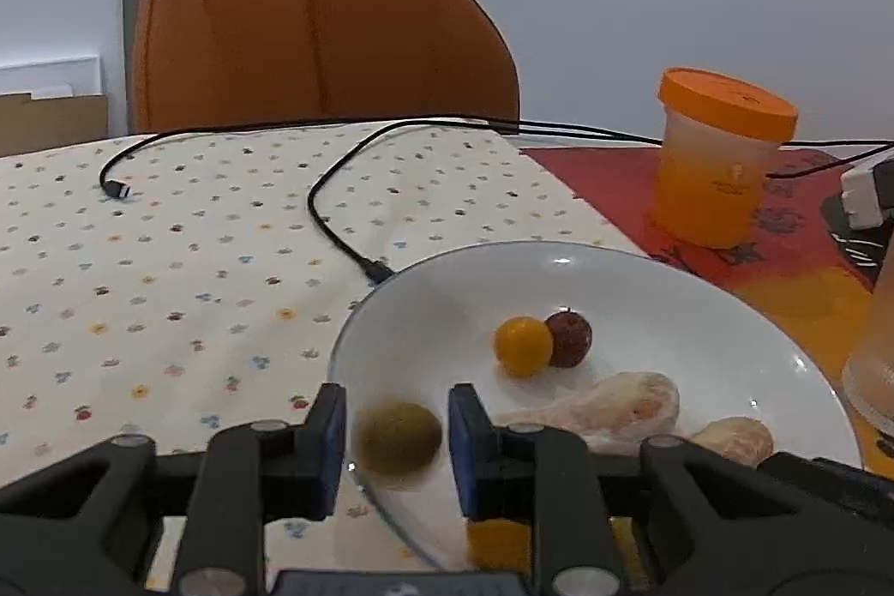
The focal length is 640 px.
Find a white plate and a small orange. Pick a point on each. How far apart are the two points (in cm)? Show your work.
White plate: at (418, 339), depth: about 25.4 cm
Small orange: at (524, 346), depth: about 25.6 cm
Gap across the image: about 4.3 cm
Depth gap = 25.6 - 25.4 = 0.2 cm
Total distance = sqrt(gap across the image^2 + depth gap^2) = sqrt(4.3^2 + 0.2^2) = 4.3 cm
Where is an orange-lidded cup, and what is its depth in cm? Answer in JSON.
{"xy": [723, 125], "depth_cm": 35.9}
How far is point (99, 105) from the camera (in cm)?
143.6
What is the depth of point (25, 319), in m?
0.268
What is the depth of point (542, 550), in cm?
6.7
